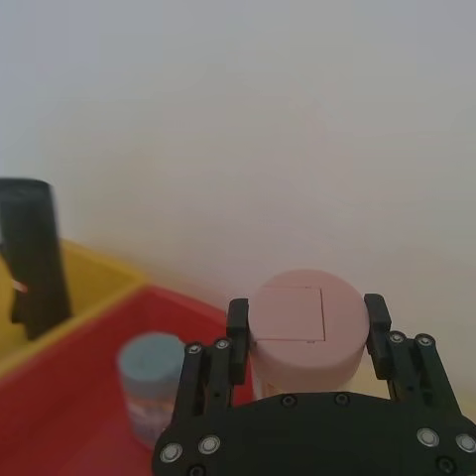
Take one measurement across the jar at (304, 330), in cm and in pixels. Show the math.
True span ≈ 4.7 cm
Endpoints: (251, 336), (368, 325)
Apparent span = √((368 - 251)² + (336 - 325)²) = 118 px
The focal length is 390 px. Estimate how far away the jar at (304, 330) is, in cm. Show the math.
Distance from the camera = focal length × true span / apparent span = 390 × 4.7 / 118 = 15.5 cm
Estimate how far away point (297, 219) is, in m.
0.332
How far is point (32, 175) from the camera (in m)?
0.503
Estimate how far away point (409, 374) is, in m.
0.138
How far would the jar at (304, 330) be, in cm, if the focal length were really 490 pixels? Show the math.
Distance from the camera = focal length × true span / apparent span = 490 × 4.7 / 118 = 19.5 cm
